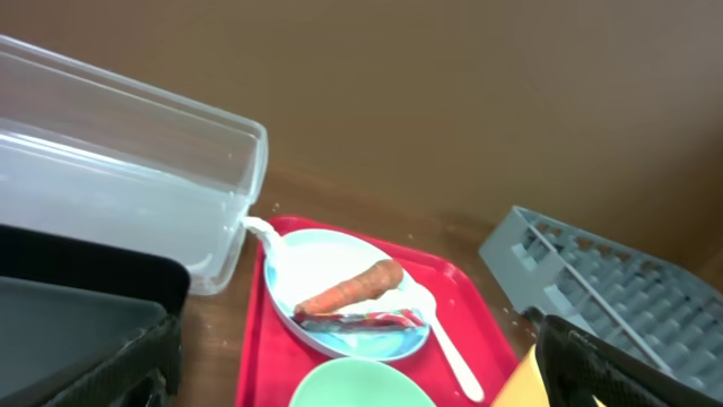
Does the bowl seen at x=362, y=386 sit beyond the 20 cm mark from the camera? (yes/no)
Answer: Yes
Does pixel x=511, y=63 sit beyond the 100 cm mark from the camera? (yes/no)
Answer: No
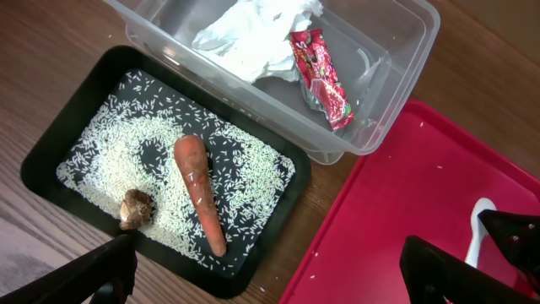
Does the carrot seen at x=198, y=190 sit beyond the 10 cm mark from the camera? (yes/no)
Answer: Yes
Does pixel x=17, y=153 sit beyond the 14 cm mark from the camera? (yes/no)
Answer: Yes
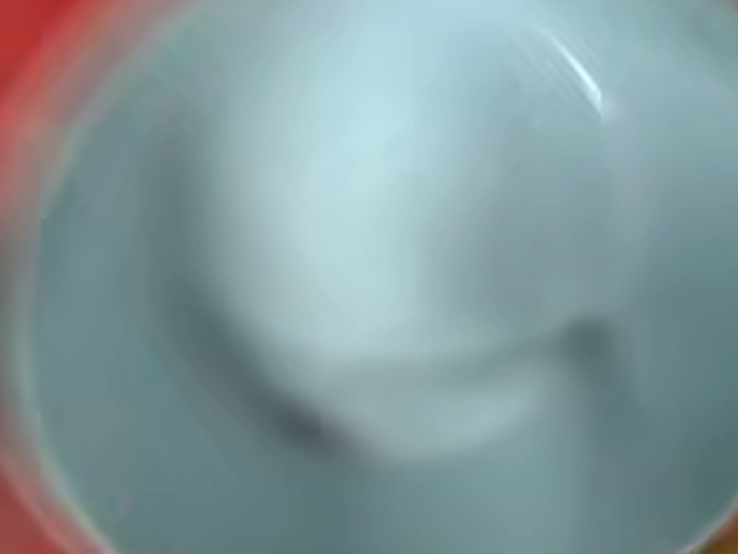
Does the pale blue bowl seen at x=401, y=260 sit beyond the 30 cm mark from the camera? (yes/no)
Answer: No
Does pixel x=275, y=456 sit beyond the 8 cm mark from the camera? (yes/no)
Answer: Yes
